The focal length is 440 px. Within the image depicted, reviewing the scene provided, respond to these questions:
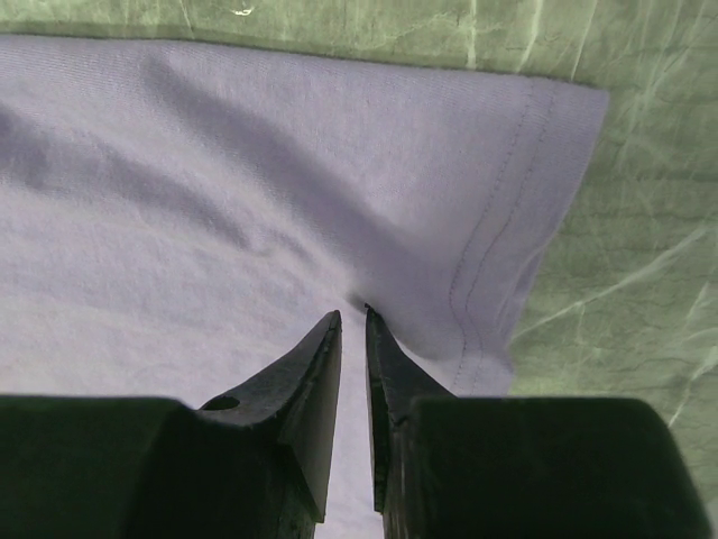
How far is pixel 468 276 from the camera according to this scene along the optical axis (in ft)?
0.503

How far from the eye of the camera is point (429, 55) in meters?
0.113

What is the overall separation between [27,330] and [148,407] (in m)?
0.225

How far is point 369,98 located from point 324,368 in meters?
0.073

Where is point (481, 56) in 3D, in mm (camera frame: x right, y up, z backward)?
(29, 53, -111)

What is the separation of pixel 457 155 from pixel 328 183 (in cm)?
4.0

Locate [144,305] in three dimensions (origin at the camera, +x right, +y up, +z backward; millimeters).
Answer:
(-92, -16, -181)

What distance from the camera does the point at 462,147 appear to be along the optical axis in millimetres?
125

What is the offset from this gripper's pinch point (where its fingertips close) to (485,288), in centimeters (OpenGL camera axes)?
(4.7, 1.1, -0.5)

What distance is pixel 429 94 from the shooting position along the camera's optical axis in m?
0.118

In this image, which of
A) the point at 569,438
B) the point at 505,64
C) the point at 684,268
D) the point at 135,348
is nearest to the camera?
the point at 569,438

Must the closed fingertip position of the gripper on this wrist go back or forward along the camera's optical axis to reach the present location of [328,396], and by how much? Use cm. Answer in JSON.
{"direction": "back", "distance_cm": 3.3}

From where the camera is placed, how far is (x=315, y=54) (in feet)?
0.382

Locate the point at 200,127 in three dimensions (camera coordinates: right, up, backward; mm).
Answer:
(-49, 41, -129)

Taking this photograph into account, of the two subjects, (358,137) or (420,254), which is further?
(420,254)

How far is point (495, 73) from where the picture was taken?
0.371 feet

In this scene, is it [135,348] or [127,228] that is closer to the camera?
[127,228]

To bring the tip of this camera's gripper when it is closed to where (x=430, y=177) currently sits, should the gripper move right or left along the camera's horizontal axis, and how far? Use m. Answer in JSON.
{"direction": "right", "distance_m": 0.024}

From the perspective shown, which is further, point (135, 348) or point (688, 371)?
point (135, 348)

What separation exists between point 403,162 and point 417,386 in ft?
0.233

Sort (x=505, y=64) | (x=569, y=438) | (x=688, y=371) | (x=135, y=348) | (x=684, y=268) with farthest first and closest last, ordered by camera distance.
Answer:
(x=135, y=348) → (x=688, y=371) → (x=684, y=268) → (x=505, y=64) → (x=569, y=438)

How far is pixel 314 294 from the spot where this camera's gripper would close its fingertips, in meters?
0.023

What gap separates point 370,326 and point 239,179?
0.199ft

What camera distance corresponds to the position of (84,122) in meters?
0.136

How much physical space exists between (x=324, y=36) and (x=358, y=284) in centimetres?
7.9

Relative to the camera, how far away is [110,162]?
0.143m

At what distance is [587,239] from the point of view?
0.456 feet
